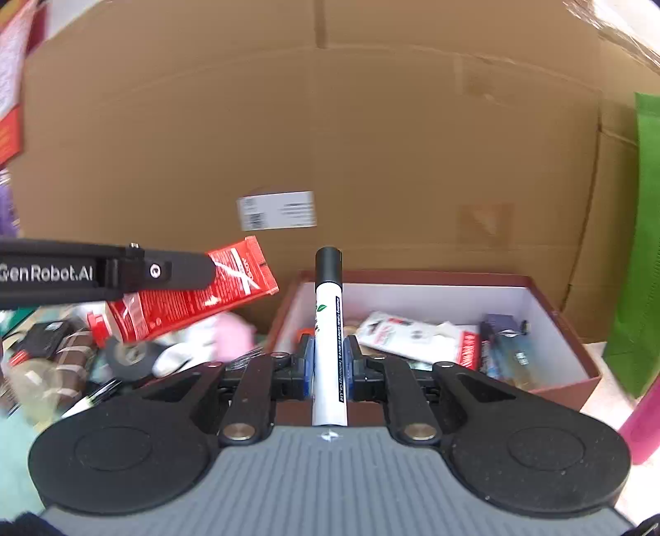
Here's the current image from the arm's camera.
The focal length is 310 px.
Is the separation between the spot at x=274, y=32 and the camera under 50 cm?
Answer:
Yes.
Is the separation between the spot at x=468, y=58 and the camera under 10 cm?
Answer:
No.
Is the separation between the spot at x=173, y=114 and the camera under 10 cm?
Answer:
No.
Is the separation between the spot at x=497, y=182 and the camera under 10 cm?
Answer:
No.
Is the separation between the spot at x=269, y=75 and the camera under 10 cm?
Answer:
No.
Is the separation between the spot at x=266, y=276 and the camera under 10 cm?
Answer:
No.
